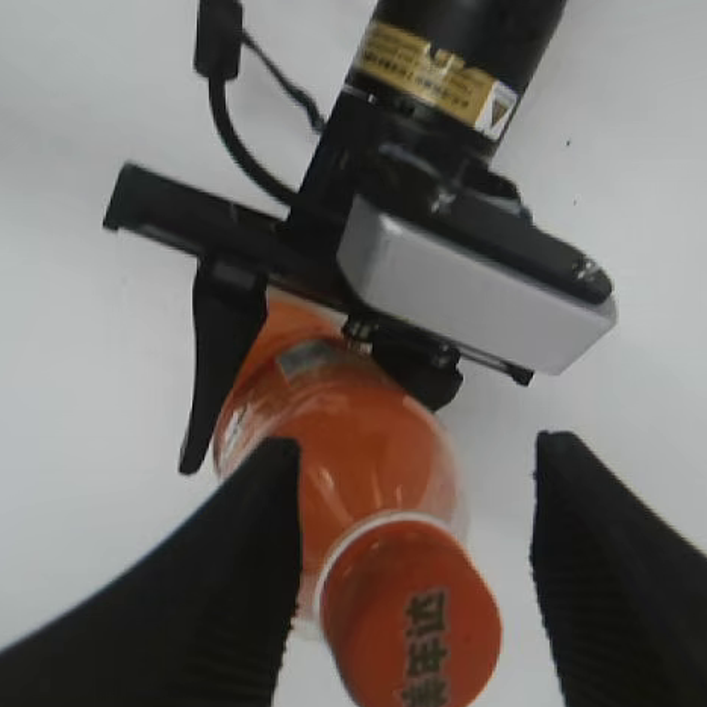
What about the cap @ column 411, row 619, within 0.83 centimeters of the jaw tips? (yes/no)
No

